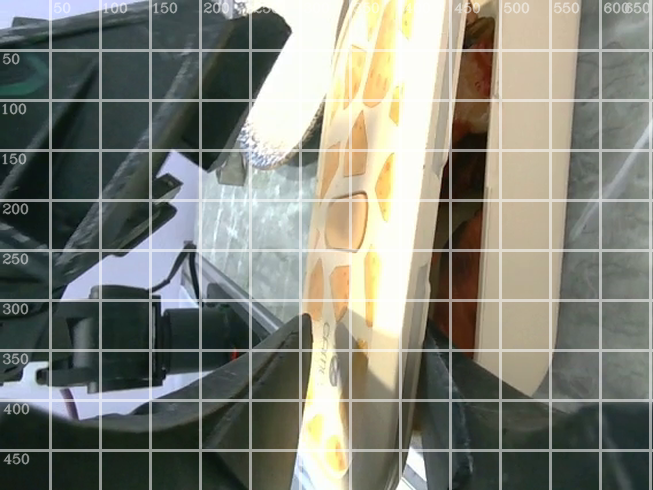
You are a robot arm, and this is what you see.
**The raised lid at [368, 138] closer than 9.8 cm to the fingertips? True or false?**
true

